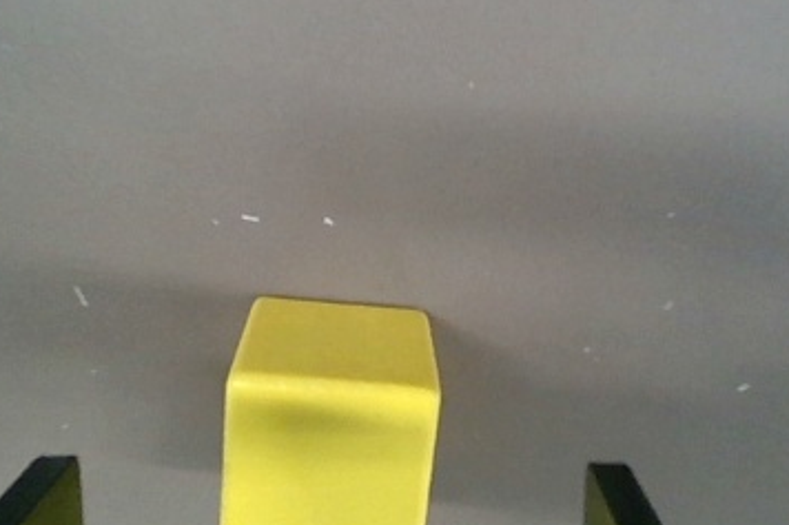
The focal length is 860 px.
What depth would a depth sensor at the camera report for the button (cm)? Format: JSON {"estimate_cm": null}
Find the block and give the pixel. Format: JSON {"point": [329, 435]}
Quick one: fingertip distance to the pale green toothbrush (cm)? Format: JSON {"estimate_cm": null}
